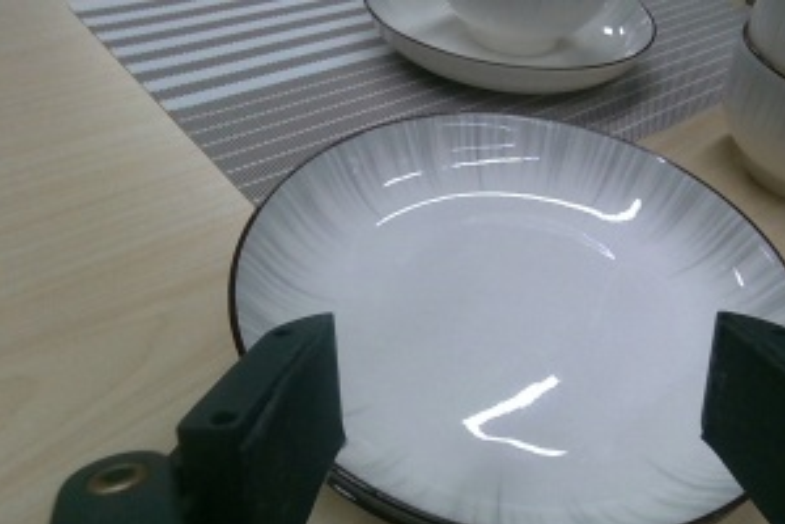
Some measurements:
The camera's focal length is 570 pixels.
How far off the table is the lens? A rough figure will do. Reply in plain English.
The camera is 7 inches above the table.
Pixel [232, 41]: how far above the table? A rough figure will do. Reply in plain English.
Relative to the table, the height of pixel [232, 41] is 0 inches.
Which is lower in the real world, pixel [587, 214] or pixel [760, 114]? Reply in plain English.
The one that's lower is pixel [587, 214].
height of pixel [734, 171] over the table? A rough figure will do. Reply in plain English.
Measured up from the table, pixel [734, 171] is at 0 inches.
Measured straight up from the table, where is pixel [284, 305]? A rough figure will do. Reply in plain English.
Measured up from the table, pixel [284, 305] is at 1 inch.
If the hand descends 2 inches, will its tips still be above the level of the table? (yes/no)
Yes
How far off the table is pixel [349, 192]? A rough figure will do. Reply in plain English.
Measured up from the table, pixel [349, 192] is at 1 inch.
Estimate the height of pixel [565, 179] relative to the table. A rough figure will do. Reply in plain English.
Measured up from the table, pixel [565, 179] is at 1 inch.
